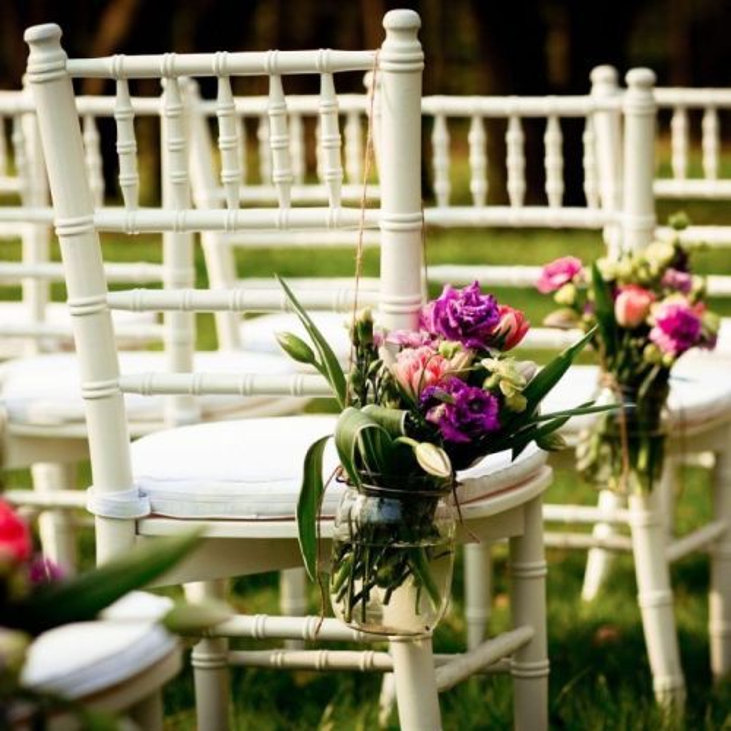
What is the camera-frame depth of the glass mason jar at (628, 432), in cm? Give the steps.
Edge pixels: (623, 387), (623, 493)
True span parallel to the image plane: about 19.1 cm
Span in pixels = 493 - 387 = 106 px
Focal length: about 2700 px
Distance from the camera = focal length * true span / span in pixels = 2700 * 19.1 / 106 = 486.5 cm
